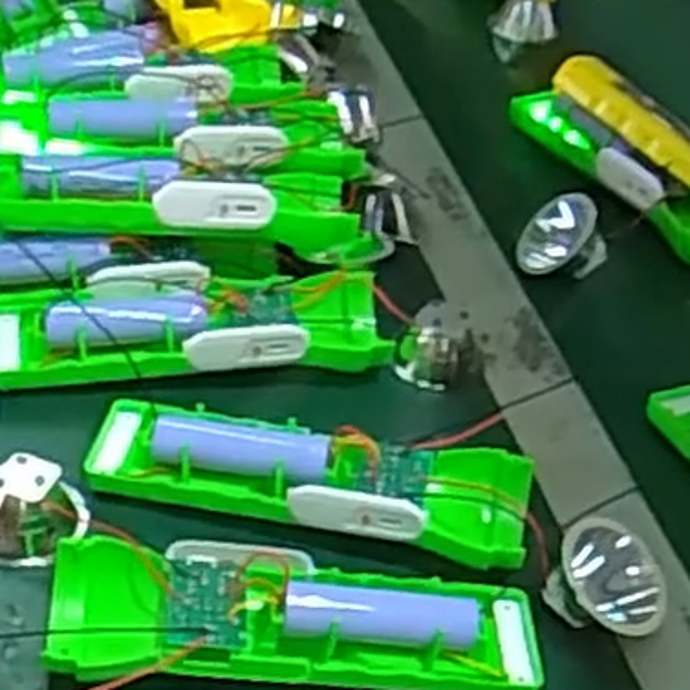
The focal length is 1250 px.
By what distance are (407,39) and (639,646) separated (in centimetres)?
60.2

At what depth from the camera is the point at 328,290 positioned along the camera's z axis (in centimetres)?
54.3

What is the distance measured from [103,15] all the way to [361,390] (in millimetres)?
294

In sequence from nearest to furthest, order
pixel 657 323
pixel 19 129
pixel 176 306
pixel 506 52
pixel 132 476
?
pixel 132 476, pixel 176 306, pixel 19 129, pixel 657 323, pixel 506 52

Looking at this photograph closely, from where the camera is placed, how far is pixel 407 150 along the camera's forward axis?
2.216ft

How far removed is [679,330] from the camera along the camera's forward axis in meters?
0.658

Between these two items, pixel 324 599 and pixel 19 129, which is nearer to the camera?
pixel 324 599

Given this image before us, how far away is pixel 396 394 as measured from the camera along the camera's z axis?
54.2 centimetres

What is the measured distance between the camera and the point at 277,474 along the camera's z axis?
0.455m

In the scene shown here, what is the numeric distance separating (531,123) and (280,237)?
23.0 cm

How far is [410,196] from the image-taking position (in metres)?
0.623

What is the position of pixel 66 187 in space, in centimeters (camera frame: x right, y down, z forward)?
(-11.5, -6.4, 52.3)

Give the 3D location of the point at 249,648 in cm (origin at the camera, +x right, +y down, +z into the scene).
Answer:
(-3.1, 9.8, 39.6)

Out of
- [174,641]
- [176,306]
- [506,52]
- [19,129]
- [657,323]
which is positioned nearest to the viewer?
[174,641]

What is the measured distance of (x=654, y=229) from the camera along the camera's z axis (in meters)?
0.650

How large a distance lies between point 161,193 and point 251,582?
18.6 cm

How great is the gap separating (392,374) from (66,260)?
146 millimetres

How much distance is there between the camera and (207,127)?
56.7cm

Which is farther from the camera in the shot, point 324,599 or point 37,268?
point 37,268

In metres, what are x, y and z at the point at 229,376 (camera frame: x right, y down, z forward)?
(-0.048, 0.013, 0.521)

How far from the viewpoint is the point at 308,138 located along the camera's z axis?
590 mm

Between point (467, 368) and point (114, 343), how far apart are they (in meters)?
0.153

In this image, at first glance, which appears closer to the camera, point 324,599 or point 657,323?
point 324,599
